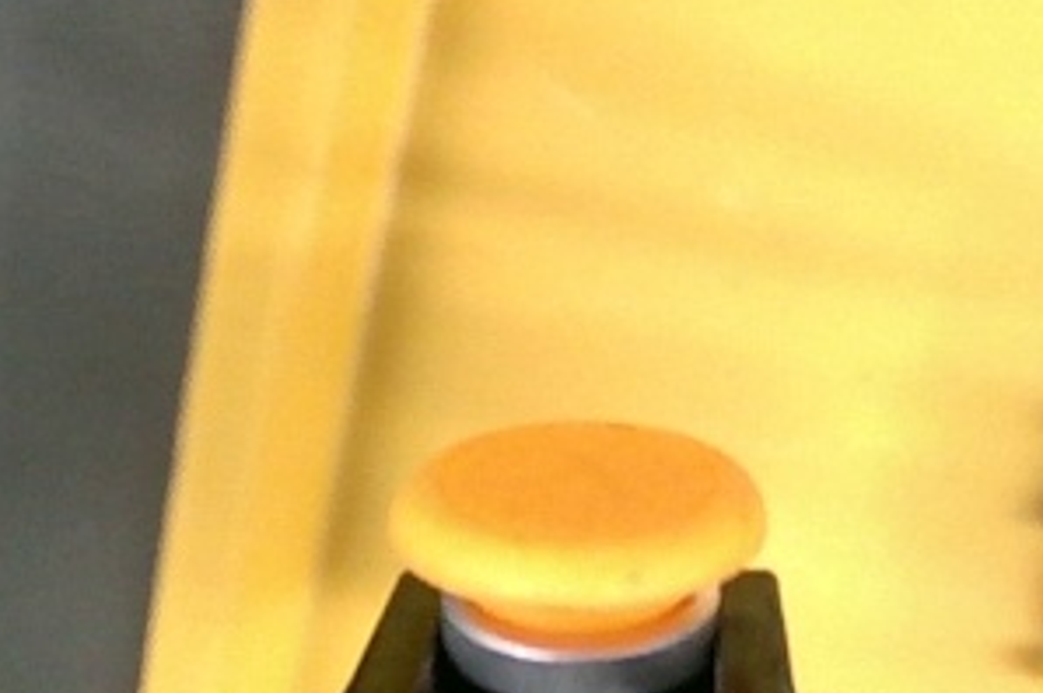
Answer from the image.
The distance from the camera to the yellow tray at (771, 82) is 255 millimetres.
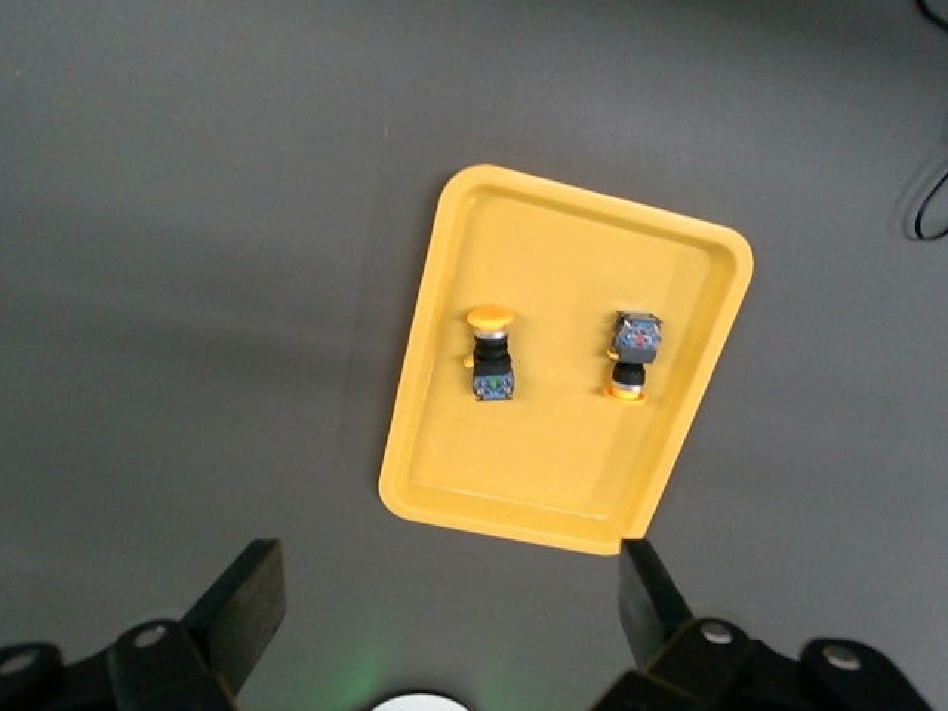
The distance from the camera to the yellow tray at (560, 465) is 564 millimetres.
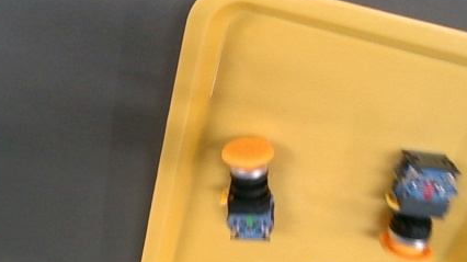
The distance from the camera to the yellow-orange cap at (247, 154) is 313 millimetres.
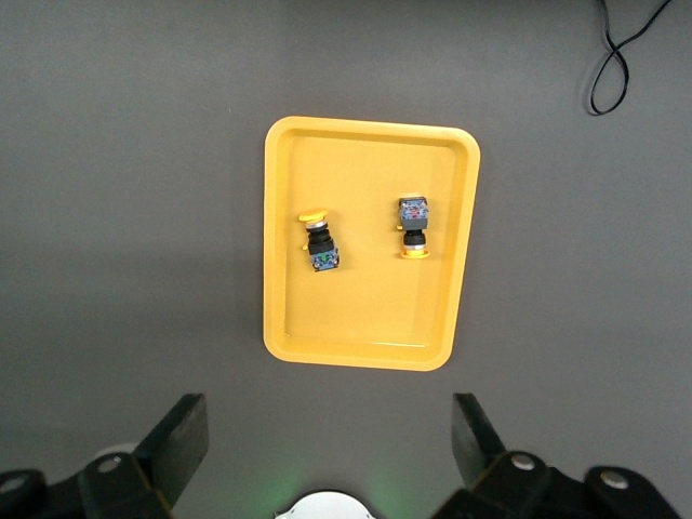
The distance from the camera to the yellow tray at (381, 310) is 600 millimetres.
